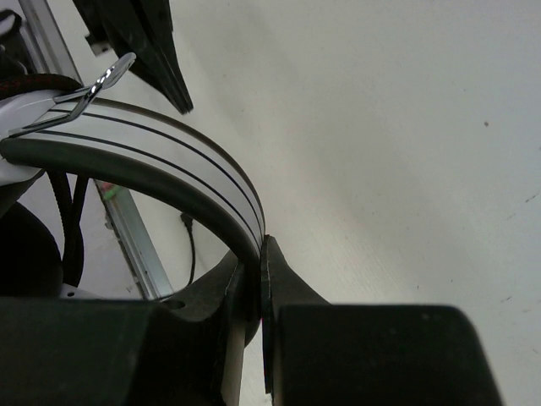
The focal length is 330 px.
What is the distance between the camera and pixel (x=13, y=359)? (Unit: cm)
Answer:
Approximately 3.1 centimeters.
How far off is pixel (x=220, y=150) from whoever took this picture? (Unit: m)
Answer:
Approximately 0.116 meters.
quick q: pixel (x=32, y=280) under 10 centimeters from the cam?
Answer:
Nope.
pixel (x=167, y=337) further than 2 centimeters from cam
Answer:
Yep.
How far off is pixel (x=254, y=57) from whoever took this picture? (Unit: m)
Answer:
Approximately 0.501 meters.
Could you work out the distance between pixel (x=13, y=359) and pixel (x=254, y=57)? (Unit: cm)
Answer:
Approximately 52.9 centimeters.
